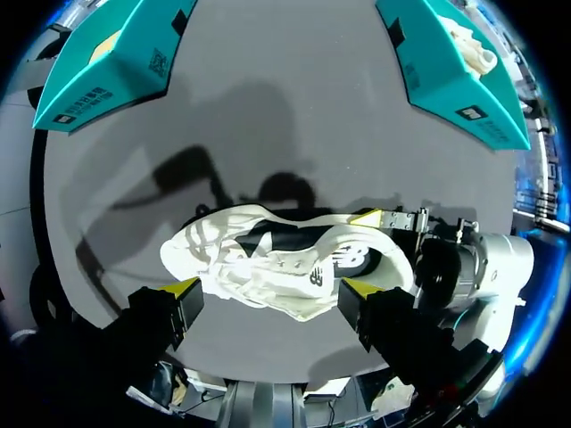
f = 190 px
[INFO] sensor-to-shoe @ (285,268) distance: 17.3 centimetres
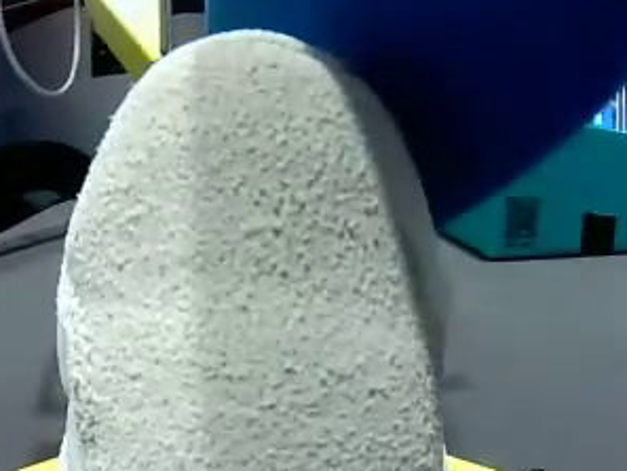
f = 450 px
[INFO] sensor-to-spot at pixel (465,271) distance: 37.9 centimetres
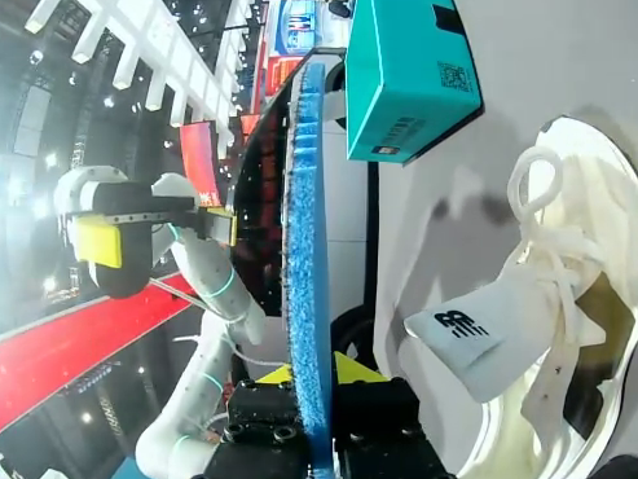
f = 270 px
[INFO] sensor-to-spot at pixel (369,218) distance: 257.6 centimetres
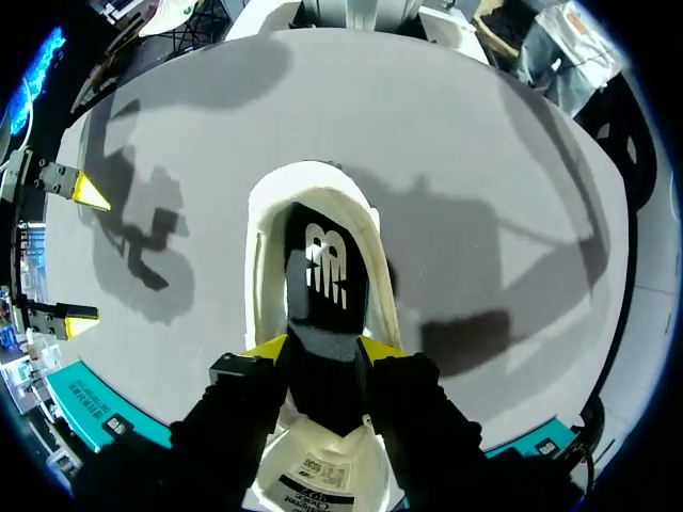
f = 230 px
[INFO] sensor-to-spot at pixel (444,136) distance: 18.7 centimetres
